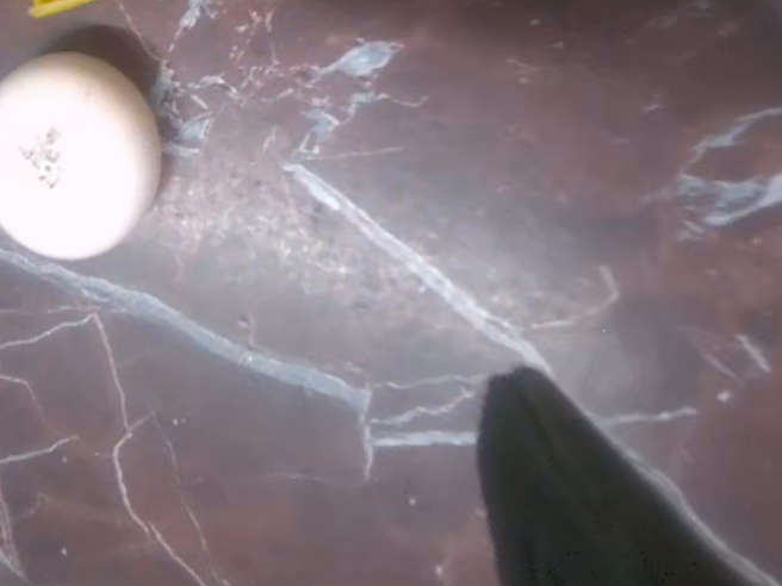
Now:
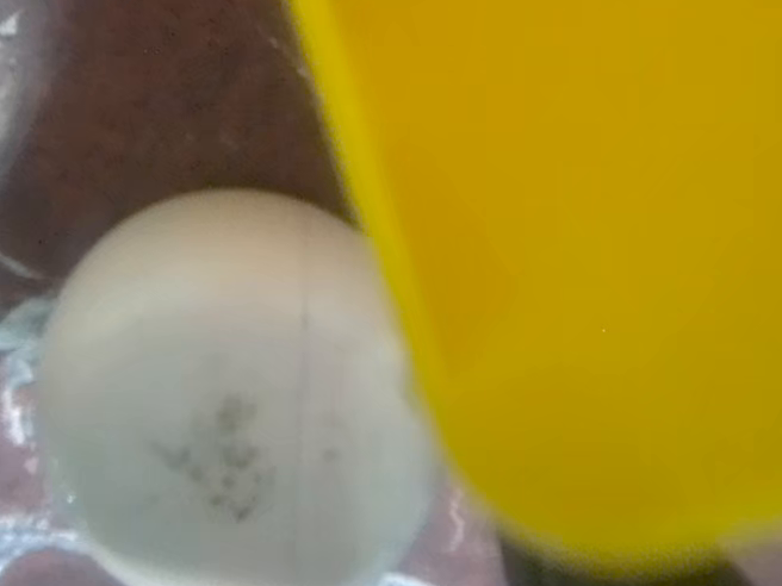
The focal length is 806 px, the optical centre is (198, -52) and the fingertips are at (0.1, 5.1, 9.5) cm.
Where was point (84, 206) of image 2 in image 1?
[13, 57]
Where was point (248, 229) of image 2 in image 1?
[69, 62]
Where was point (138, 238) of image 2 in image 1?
[28, 69]
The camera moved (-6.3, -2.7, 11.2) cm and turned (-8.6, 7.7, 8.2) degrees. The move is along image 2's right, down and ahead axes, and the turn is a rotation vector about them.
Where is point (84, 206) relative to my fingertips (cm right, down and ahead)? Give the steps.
Match in image 1: (13, 57)
Lens distortion: small
With the camera's turn undone = (13, 57) rotated by (8.6, -7.7, -8.2) degrees = (-93, -29)
Shift in y = -29 - 206 = -235 px
Pixels from centre = -29 - (-52) = 23 px
Depth = (focal length * move down - pixels from centre * move ahead) / shift = (806 * (-2.7) - 23 * 11.2) / (-235) = (-2176.2 - 257.6) / (-235) = -2433.8 / (-235) = 10.4 cm
Right of the camera ~ -1.5 cm
Down from the camera ~ 3.1 cm
From the fingertips = (right, down, depth) - fingertips = (-1.5, 3.1, 10.4) - (0.1, 5.1, 9.5) = (-1.6, -2.0, 0.9) cm
Between the fingers? no
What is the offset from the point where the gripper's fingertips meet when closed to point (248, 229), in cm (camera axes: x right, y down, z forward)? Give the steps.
Match in image 1: (69, 62)
Lens distortion: small
With the camera's turn undone = (69, 62) rotated by (8.6, -7.7, -8.2) degrees = (-33, -33)
Shift in x = -33 - 248 = -281 px
Pixels from centre = -33 - 198 = -231 px
Depth = (focal length * move right - pixels from centre * move ahead) / shift = (806 * (-6.3) - (-231) * 11.2) / (-281) = (-5077.8 - (-2587.2)) / (-281) = -2490.6 / (-281) = 8.9 cm
Right of the camera ~ 0.6 cm
Down from the camera ~ 2.9 cm
From the fingertips = (right, down, depth) - fingertips = (0.6, 2.9, 8.9) - (0.1, 5.1, 9.5) = (0.5, -2.2, -0.6) cm
Between the fingers? no
